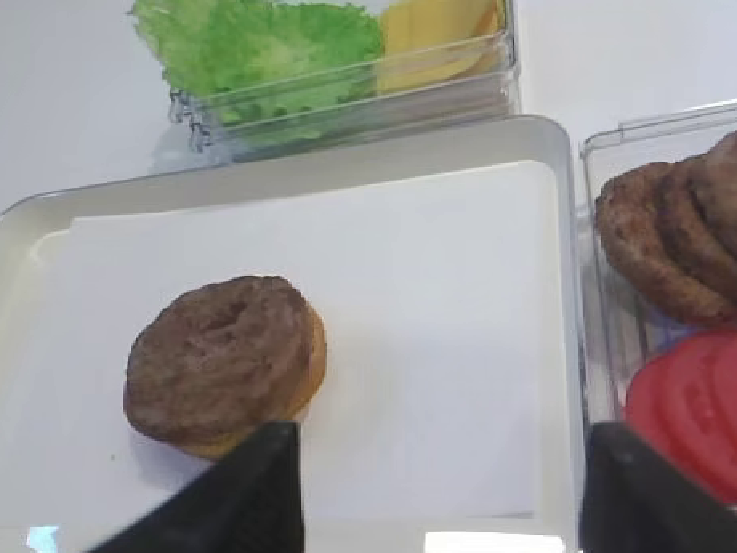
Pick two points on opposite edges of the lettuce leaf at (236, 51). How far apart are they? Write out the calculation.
True span ≈ 13.6 cm
Endpoints: (136, 27), (374, 85)
Span in pixels = √((374 - 136)² + (85 - 27)²) = 245 px
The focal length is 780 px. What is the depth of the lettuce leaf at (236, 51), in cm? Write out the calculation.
Distance from the camera = focal length · true span / span in pixels = 780 · 13.6 / 245 = 43.3 cm
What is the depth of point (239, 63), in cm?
46.9
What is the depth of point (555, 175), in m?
0.429
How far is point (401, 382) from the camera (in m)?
0.381
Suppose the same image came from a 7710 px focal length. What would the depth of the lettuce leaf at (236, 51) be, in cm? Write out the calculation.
Distance from the camera = focal length · true span / span in pixels = 7710 · 13.6 / 245 = 428.0 cm
